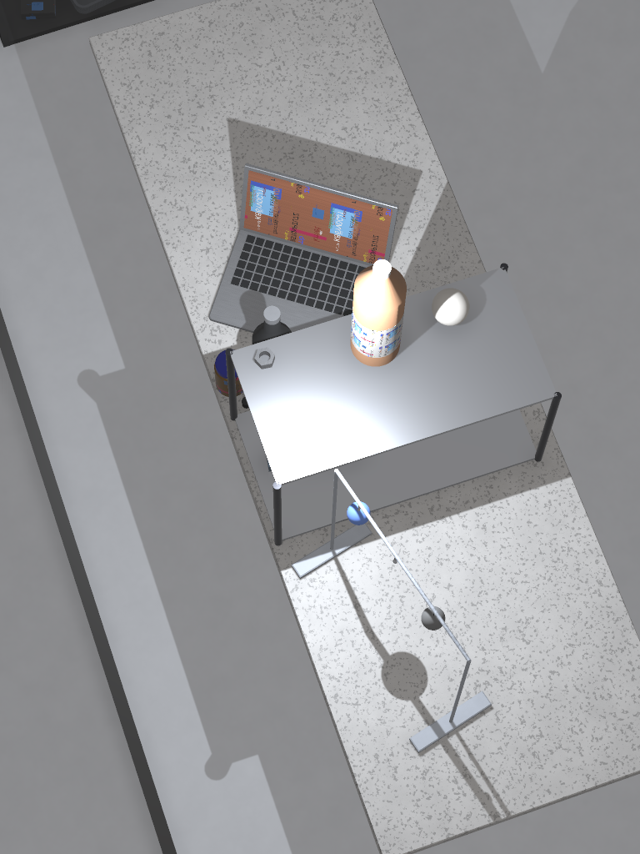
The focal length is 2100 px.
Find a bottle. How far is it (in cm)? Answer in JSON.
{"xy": [377, 313], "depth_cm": 349.9}
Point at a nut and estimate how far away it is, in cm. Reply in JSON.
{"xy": [264, 352], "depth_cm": 370.3}
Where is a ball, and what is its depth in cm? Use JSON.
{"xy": [432, 619], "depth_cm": 344.9}
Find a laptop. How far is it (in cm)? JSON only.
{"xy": [299, 251], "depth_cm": 412.3}
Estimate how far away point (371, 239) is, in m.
4.052
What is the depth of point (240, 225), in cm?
413.0
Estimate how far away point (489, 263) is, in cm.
502.1
